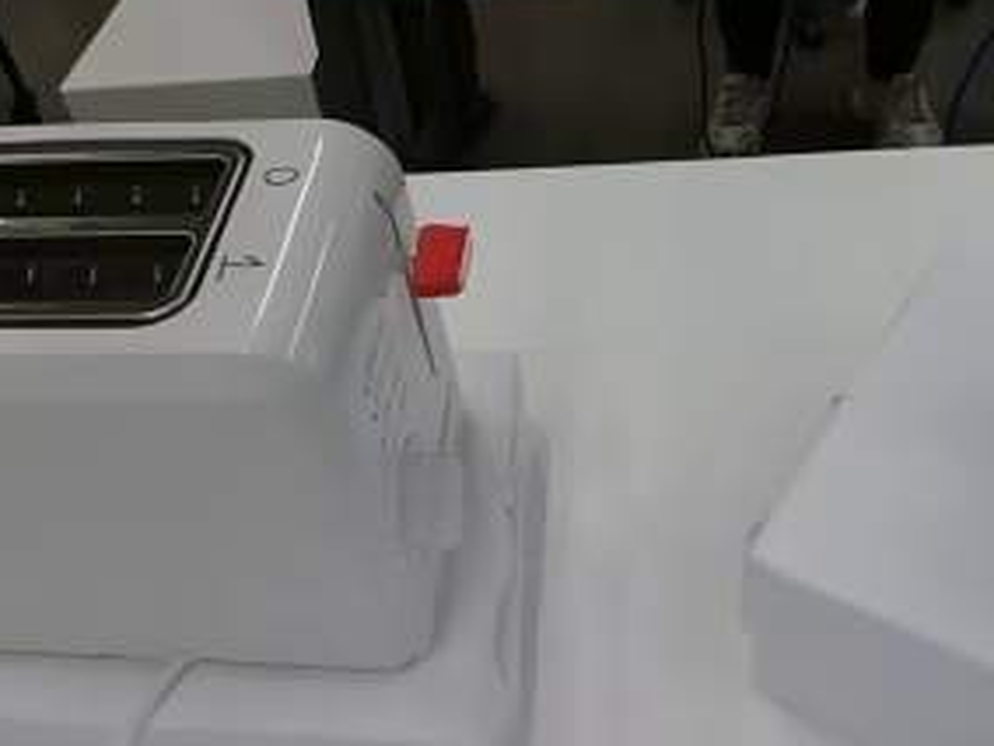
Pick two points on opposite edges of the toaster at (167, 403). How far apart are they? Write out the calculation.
Physical span ≈ 21.9 cm
Edges: (167, 127), (167, 656)
Apparent span = 656 − 127 = 529 px
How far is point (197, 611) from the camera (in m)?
0.424
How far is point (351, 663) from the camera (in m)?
0.433
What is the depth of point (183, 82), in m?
1.511
